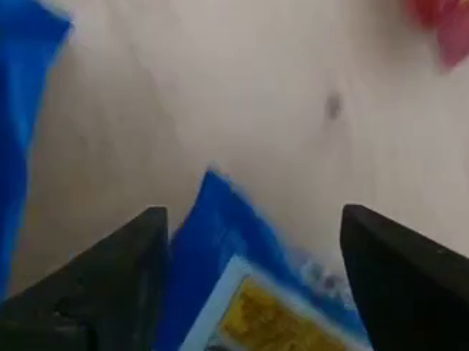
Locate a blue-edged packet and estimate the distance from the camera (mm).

(253, 313), 93 millimetres

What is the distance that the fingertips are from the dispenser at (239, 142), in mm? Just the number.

Dispenser not found

